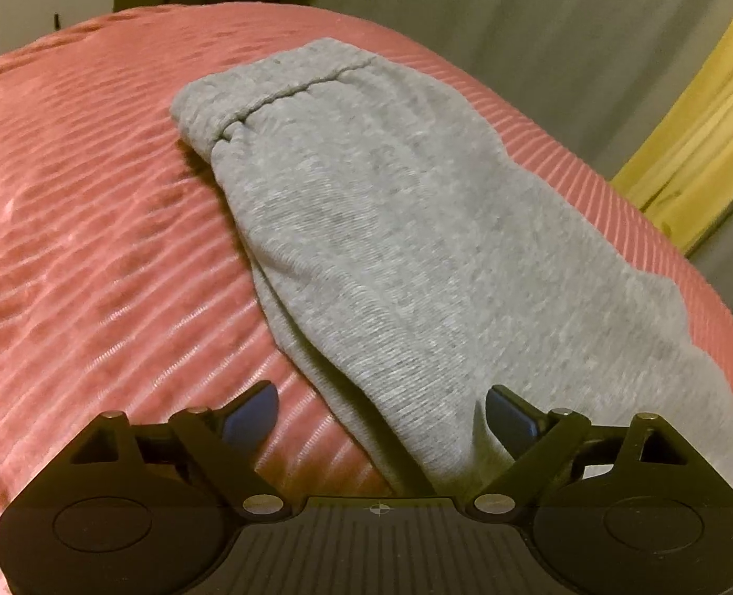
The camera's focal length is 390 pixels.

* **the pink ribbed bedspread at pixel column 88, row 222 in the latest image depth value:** 15 centimetres
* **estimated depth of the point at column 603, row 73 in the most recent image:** 77 centimetres
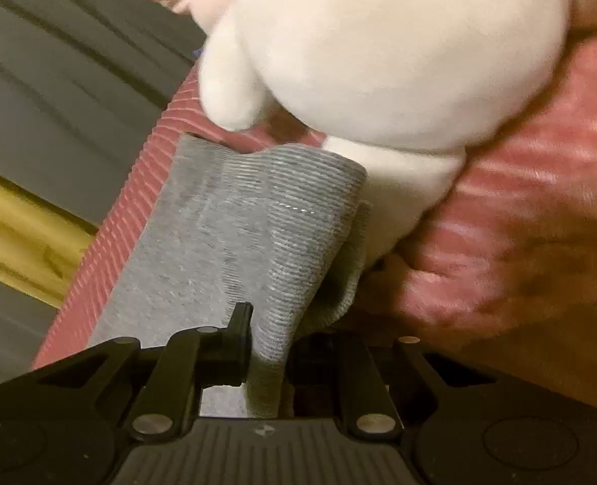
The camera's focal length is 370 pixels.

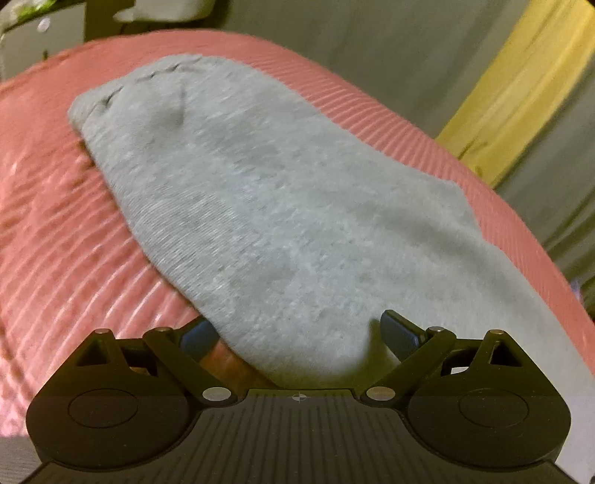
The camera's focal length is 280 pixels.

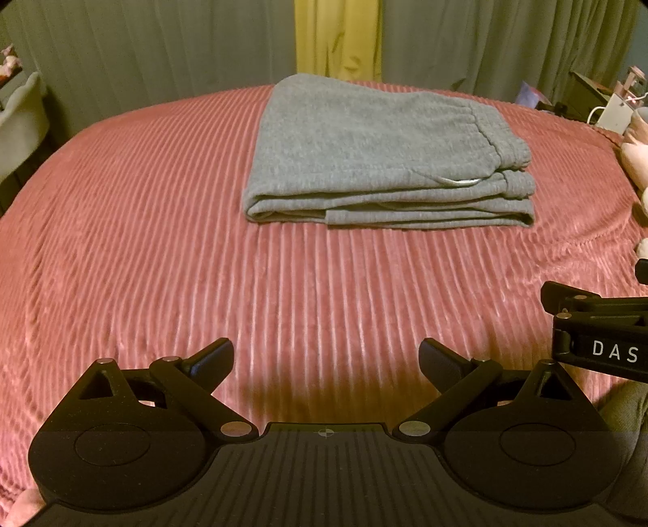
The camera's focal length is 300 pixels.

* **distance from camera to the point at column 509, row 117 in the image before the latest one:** 76 centimetres
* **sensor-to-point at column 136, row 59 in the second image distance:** 99 centimetres
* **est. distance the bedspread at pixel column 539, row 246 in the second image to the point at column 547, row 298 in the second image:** 2 centimetres
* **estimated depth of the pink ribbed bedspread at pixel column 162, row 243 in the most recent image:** 29 centimetres
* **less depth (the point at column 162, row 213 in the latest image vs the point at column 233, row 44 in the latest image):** the point at column 162, row 213 in the latest image
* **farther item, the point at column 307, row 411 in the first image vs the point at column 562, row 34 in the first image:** the point at column 562, row 34 in the first image
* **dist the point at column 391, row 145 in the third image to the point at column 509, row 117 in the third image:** 95 centimetres
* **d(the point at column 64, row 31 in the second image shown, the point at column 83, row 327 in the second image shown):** 95 centimetres
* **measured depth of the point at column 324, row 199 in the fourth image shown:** 27 centimetres
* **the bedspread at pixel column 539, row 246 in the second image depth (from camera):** 12 centimetres
